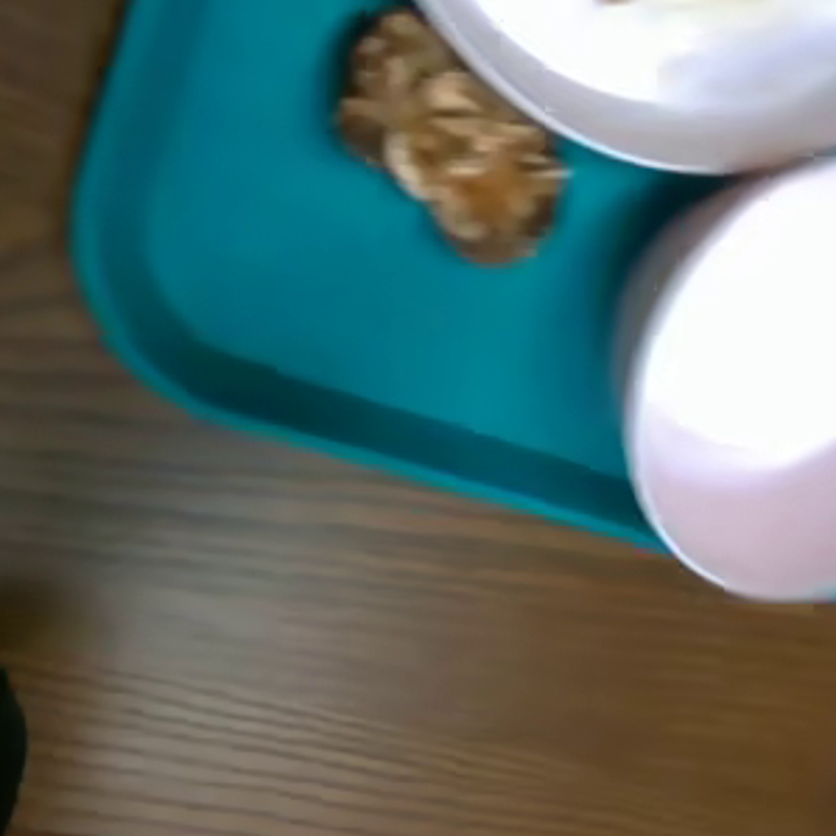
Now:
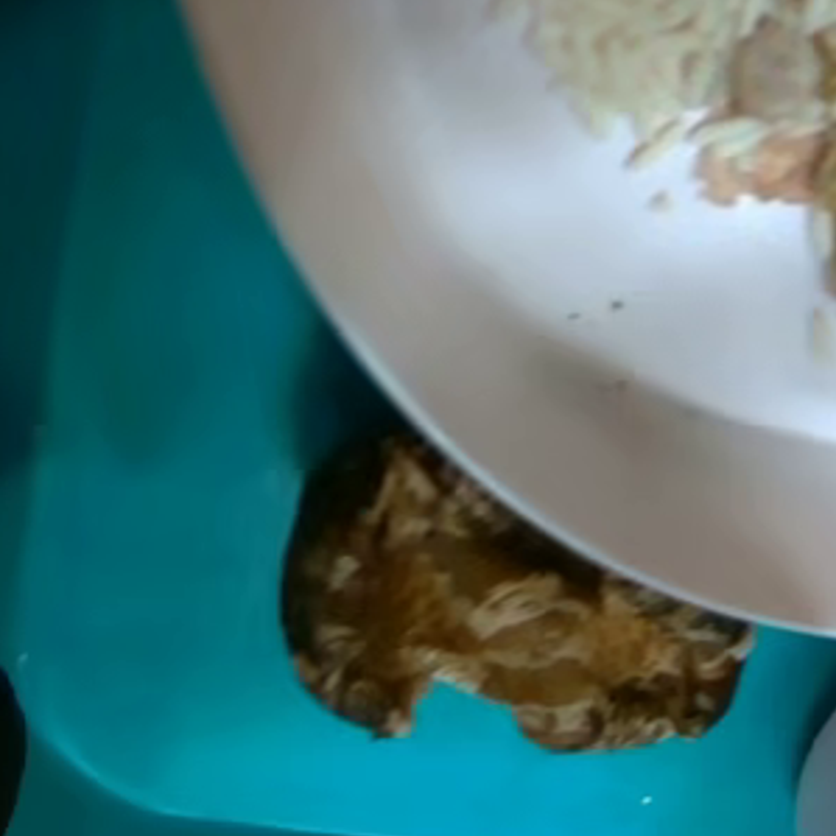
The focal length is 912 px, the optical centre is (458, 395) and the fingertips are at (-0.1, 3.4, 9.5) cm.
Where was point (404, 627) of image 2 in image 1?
[384, 101]
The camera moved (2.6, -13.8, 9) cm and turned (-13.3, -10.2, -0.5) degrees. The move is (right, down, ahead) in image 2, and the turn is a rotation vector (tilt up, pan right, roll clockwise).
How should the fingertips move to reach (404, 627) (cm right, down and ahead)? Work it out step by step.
Match in image 1: (384, 101)
Lens distortion: small
Without the rotation = (384, 101) rotated by (13.3, 10.2, 0.5) degrees = (552, -158)
Parallax in y = -158 - 627 = -785 px
Pixels from centre = -158 - 395 = -553 px
Depth = (focal length · move down - pixels from centre · move ahead) / parallax = (912 · (-13.8) - (-553) · 9) / (-785) = (-12585.6 - (-4977)) / (-785) = -7608.6 / (-785) = 9.7 cm
Right of the camera = (x - centre x) · depth / focal length = (404 - 458) · 9.7 / 912 = -0.6 cm
Down from the camera = (y - centre y) · depth / focal length = (627 - 395) · 9.7 / 912 = 2.5 cm
Offset = (right, down, depth) - fingertips = (-0.6, 2.5, 9.7) - (-0.1, 3.4, 9.5) = (-0.5, -0.9, 0.2) cm
Between the fingers? maybe
